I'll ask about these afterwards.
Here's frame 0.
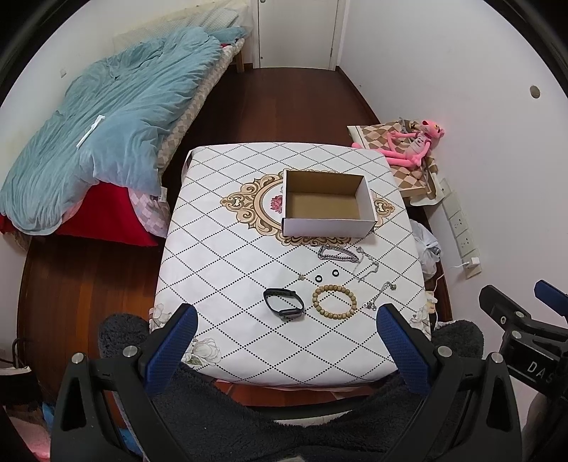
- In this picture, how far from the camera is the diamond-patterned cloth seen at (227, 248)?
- The camera is 43.7 cm from the diamond-patterned cloth seen at (227, 248).
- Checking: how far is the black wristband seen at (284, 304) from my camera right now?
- It's 39.2 cm away.
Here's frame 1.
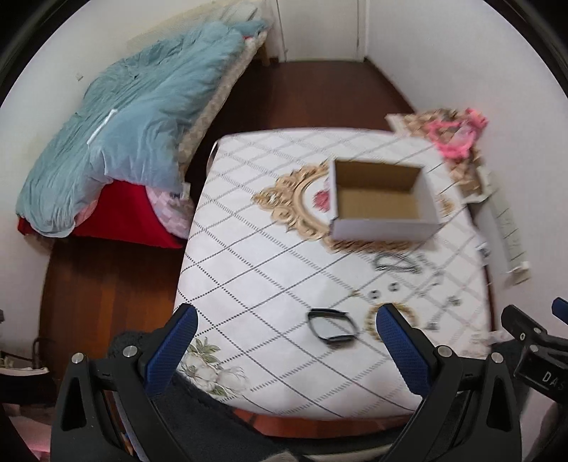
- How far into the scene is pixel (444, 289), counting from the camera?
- 29.3 cm or so.
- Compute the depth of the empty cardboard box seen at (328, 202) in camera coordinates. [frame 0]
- Roughly 49.4 cm from the viewpoint.
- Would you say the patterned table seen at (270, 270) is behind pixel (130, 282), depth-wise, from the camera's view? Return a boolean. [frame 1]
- false
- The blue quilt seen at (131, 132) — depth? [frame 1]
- Approximately 37.8 cm.
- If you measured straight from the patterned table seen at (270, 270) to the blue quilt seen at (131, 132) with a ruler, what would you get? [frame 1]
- It comes to 46.5 cm.
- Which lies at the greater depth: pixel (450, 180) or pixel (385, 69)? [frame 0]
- The more distant is pixel (385, 69).
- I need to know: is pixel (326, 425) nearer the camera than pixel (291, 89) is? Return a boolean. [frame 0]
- true
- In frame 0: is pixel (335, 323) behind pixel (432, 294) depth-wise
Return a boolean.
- false
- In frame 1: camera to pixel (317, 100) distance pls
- It's 134.0 cm away.
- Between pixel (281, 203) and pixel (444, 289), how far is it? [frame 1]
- approx 33.4 cm
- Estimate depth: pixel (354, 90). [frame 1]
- Maybe 138.9 cm.
